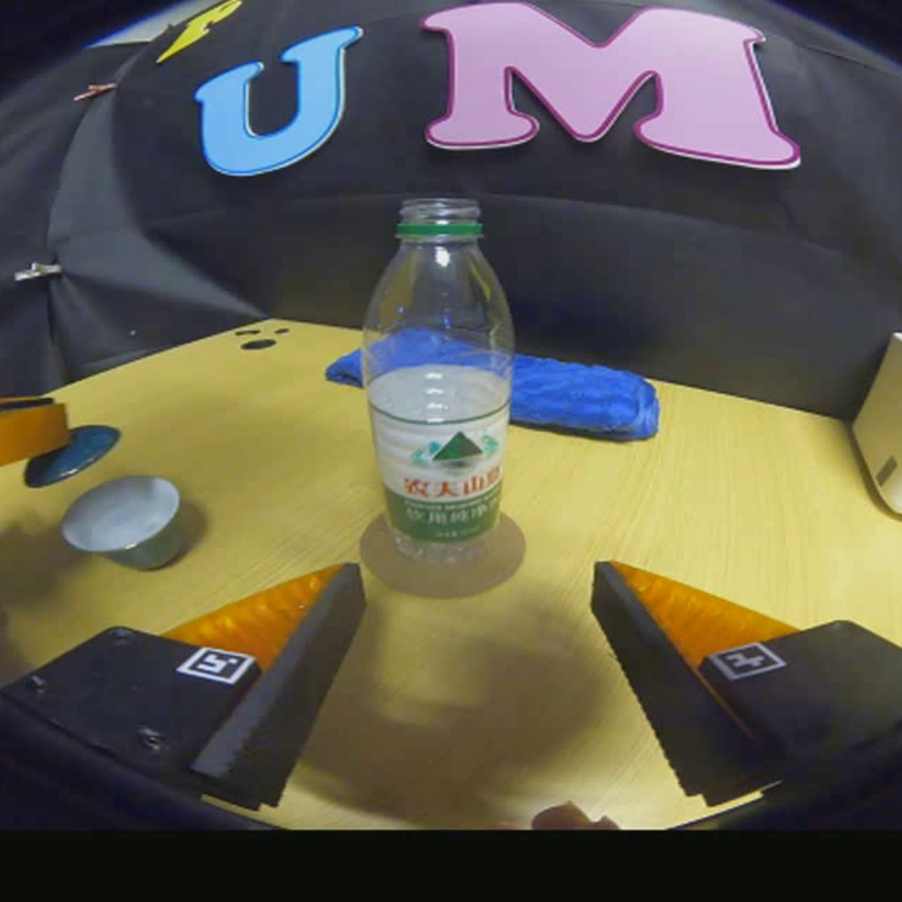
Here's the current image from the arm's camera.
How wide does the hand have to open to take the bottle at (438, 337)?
5.8 centimeters.
